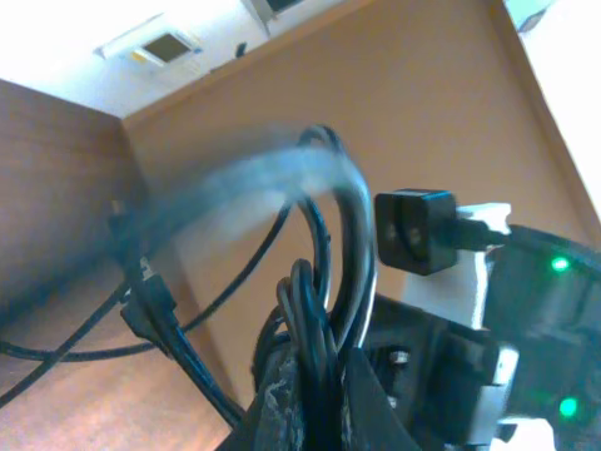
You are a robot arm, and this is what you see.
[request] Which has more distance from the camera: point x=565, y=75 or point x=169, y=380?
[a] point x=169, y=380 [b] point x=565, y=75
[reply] [b]
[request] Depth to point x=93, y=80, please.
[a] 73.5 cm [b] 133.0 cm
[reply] [a]
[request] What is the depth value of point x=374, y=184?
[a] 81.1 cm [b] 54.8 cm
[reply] [a]
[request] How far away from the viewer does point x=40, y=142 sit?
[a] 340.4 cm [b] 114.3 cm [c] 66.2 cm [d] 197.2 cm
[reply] [c]
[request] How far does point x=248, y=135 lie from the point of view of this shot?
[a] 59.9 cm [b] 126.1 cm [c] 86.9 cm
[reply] [c]
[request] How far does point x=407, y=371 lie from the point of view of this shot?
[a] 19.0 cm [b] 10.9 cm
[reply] [a]
